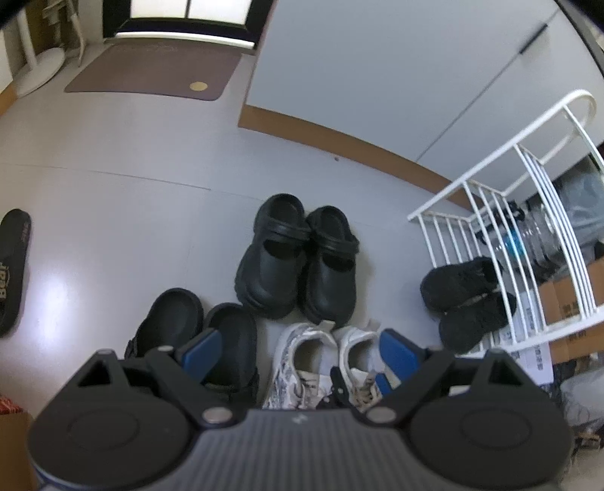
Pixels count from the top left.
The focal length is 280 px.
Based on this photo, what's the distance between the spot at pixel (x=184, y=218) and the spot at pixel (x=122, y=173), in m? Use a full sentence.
From the spot at pixel (x=184, y=218) to the spot at pixel (x=122, y=173) it is 0.199 m.
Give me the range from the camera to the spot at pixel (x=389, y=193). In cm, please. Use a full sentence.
The depth of the spot at pixel (x=389, y=193) is 75.3 cm.
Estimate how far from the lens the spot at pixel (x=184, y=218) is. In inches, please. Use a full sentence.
The estimated depth of the spot at pixel (x=184, y=218) from the camera is 20.8 in.
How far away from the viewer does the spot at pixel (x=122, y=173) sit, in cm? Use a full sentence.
The camera sees the spot at pixel (x=122, y=173) at a depth of 51.2 cm.
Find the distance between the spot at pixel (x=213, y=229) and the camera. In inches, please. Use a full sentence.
Seen from the camera, the spot at pixel (x=213, y=229) lies at a depth of 21.2 in.
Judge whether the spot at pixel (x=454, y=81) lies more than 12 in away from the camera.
Yep
